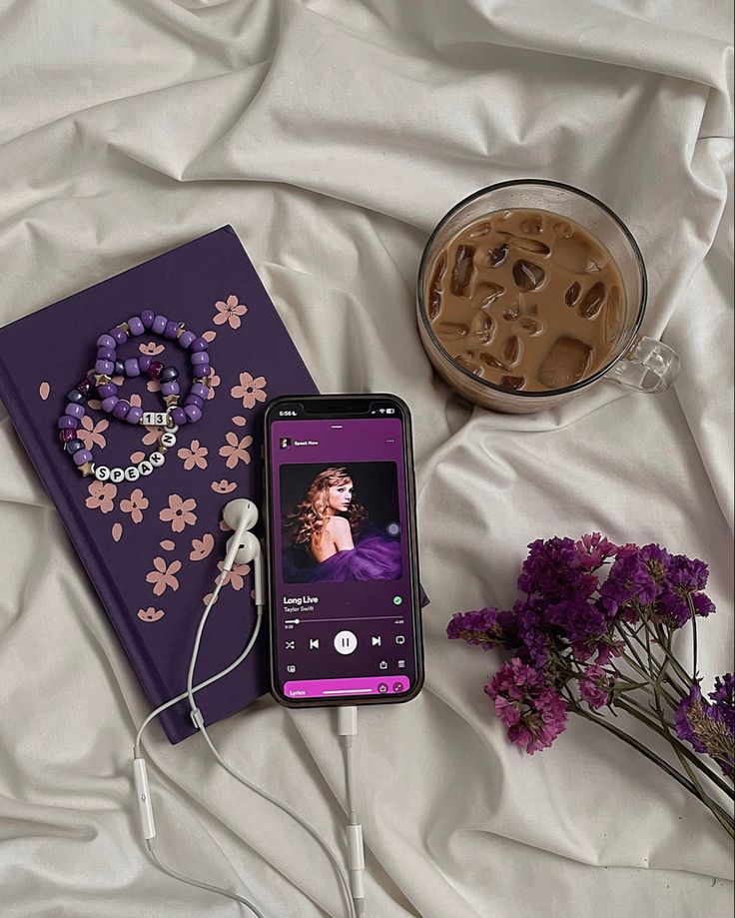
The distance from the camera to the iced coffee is 69cm.
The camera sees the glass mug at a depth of 69cm.
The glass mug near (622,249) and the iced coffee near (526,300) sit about 5cm from each other.
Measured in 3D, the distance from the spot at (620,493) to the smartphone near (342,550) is 14cm.
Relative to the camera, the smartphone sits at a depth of 69cm.
